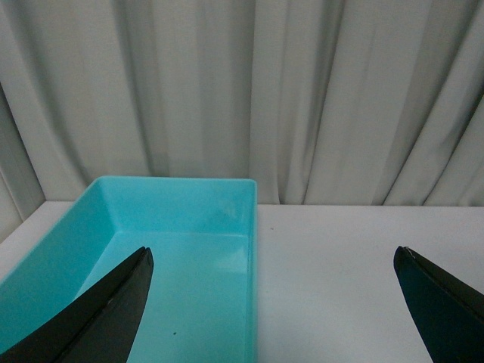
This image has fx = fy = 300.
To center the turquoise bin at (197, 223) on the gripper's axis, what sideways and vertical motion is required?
7.8cm left and 22.3cm down.
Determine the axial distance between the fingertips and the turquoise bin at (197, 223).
31.0cm.
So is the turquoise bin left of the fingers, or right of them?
Left.
